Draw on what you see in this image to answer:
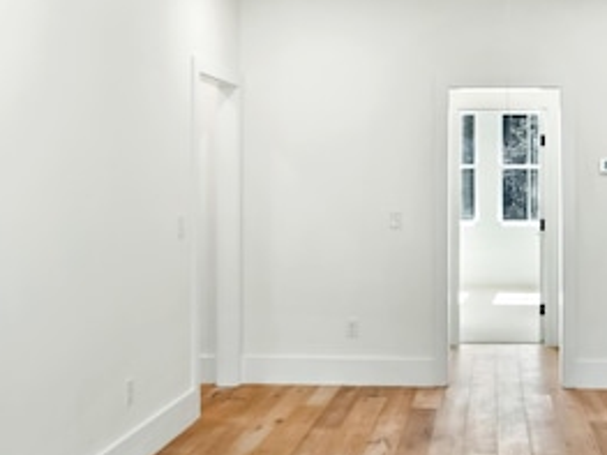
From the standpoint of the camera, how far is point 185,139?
4.72m

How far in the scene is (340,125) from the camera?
5.67 meters

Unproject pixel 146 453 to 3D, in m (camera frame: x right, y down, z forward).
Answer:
(-0.72, 1.08, 4.34)

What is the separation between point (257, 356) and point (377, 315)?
84cm

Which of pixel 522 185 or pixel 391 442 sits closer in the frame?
pixel 391 442

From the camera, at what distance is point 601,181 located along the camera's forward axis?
5339 mm

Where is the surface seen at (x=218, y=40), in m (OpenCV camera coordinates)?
(-0.50, -1.14, 5.29)

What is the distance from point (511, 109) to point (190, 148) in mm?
3501

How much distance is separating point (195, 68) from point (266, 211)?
1249mm

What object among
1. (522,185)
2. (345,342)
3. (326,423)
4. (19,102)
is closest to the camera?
(19,102)

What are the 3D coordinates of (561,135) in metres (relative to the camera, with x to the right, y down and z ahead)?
(1.69, -0.60, 5.35)

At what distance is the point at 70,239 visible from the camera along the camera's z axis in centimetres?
357

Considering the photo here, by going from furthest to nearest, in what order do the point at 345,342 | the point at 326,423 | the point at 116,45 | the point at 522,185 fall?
the point at 522,185 > the point at 345,342 > the point at 326,423 > the point at 116,45

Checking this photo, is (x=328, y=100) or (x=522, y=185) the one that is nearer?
(x=328, y=100)

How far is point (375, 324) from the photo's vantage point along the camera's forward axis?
18.7ft

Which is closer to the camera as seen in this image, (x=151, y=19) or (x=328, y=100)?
(x=151, y=19)

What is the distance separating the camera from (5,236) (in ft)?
10.3

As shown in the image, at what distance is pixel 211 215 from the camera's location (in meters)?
5.80

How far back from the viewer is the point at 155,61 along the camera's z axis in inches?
171

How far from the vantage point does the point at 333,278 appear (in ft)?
18.8

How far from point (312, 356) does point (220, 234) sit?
39.9 inches

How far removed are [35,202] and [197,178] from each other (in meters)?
1.71

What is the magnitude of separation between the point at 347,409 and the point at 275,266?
3.78ft
